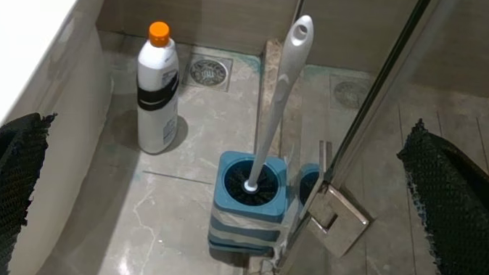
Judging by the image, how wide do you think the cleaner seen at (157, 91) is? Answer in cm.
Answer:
6.9cm
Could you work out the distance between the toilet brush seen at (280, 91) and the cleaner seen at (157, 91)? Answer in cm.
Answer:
29.2cm
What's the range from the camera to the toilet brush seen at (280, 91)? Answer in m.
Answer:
0.497m
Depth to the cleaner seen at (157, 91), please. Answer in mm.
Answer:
749mm
